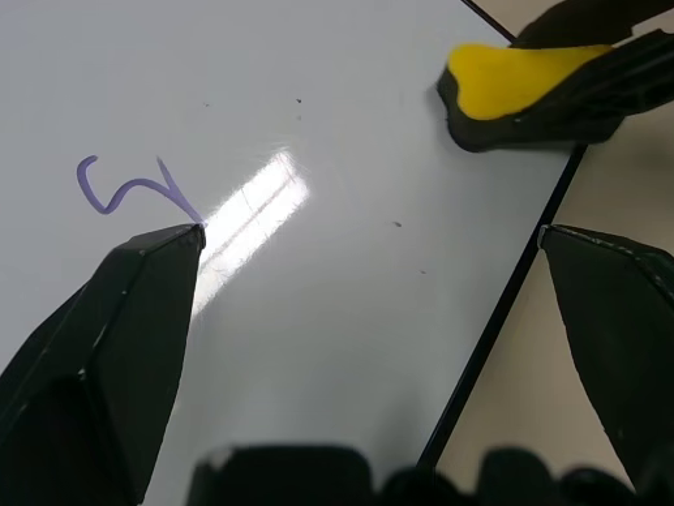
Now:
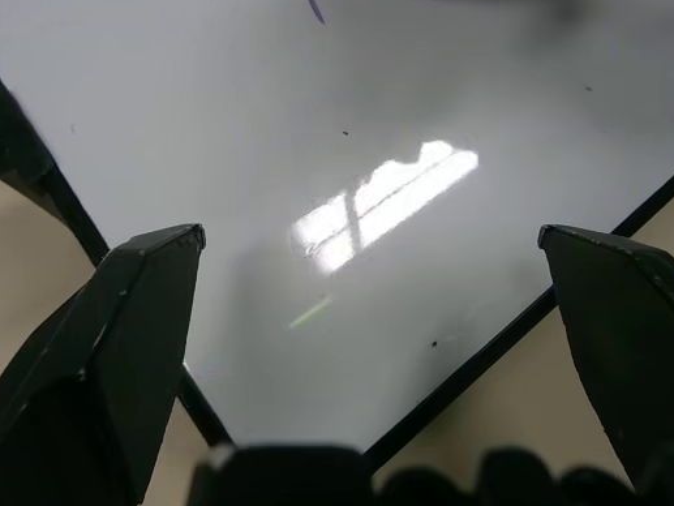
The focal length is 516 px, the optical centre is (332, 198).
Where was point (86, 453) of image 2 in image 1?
on the gripper
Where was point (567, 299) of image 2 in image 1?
on the gripper
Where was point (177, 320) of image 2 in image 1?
on the gripper
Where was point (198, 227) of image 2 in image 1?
on the gripper
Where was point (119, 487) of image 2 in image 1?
on the gripper
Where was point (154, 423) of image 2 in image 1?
on the gripper
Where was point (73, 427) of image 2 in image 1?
on the gripper
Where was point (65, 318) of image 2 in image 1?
on the gripper
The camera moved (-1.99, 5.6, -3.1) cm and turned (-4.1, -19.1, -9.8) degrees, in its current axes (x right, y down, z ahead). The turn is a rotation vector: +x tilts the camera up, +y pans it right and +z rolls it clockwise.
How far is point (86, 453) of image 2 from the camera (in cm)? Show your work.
Match in image 1: it moves with the camera, so can't triangulate
Depth ~ 6.3 cm
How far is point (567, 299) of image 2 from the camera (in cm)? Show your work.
Match in image 1: it moves with the camera, so can't triangulate
Depth ~ 9.6 cm
